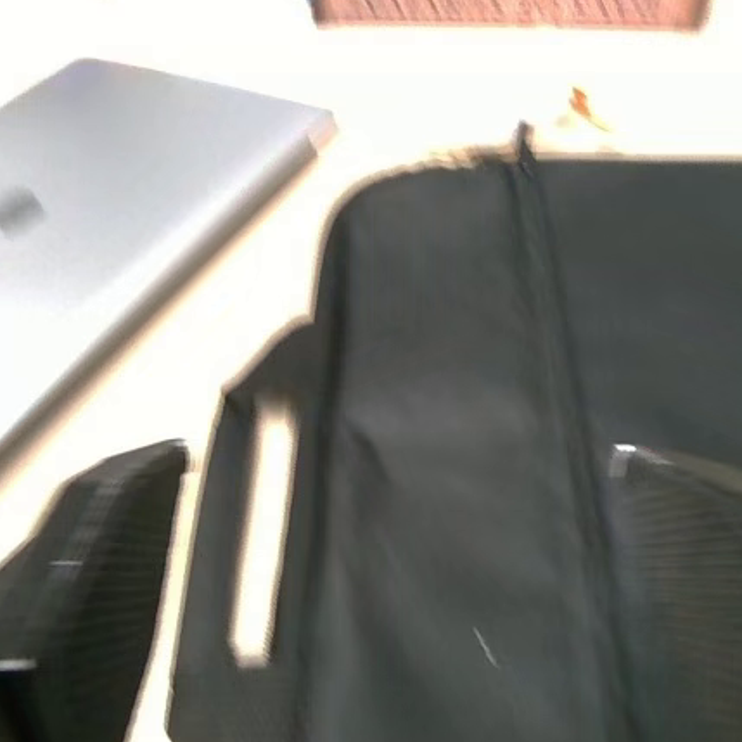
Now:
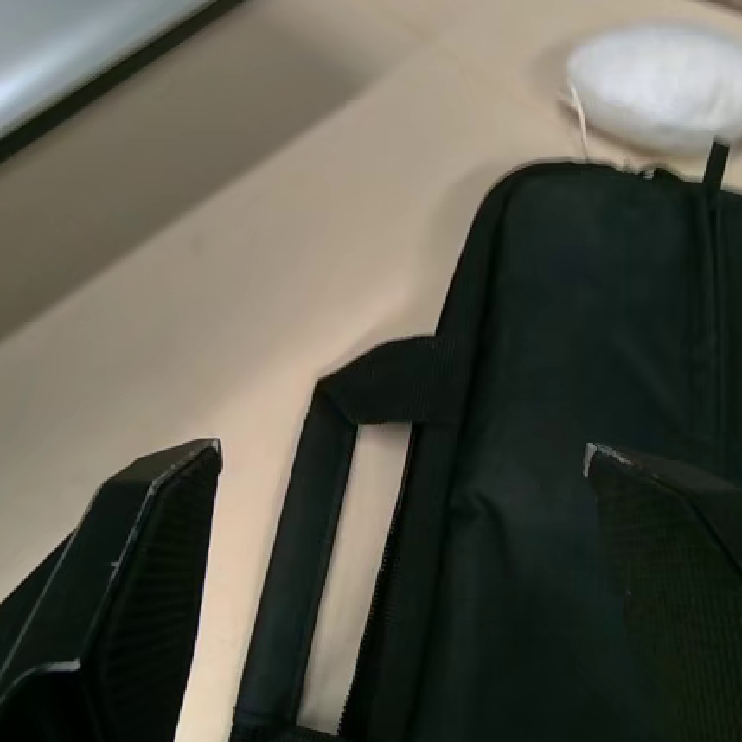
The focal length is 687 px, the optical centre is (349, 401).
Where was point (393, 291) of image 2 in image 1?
[274, 312]
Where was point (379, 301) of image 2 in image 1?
[263, 323]
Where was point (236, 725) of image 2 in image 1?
[176, 682]
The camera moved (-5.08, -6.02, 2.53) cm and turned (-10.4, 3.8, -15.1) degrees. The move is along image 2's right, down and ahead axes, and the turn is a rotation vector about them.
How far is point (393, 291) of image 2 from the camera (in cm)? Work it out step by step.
In image 1: (274, 312)
Lens distortion: small
Without the rotation = (274, 312) rotated by (10.4, -3.8, 15.1) degrees = (268, 157)
Shift in y = 157 - 291 = -134 px
Pixels from centre = 157 - 401 = -244 px
Depth = (focal length * move down - pixels from centre * move ahead) / shift = (687 * (-6.02) - (-244) * 2.53) / (-134) = (-4135.74 - (-617.32)) / (-134) = -3518.42 / (-134) = 26.3 cm
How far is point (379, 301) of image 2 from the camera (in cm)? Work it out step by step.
In image 1: (263, 323)
Lens distortion: small
Without the rotation = (263, 323) rotated by (10.4, -3.8, 15.1) degrees = (254, 165)
Shift in y = 165 - 301 = -136 px
Pixels from centre = 165 - 401 = -236 px
Depth = (focal length * move down - pixels from centre * move ahead) / shift = (687 * (-6.02) - (-236) * 2.53) / (-136) = (-4135.74 - (-597.08)) / (-136) = -3538.66 / (-136) = 26.0 cm
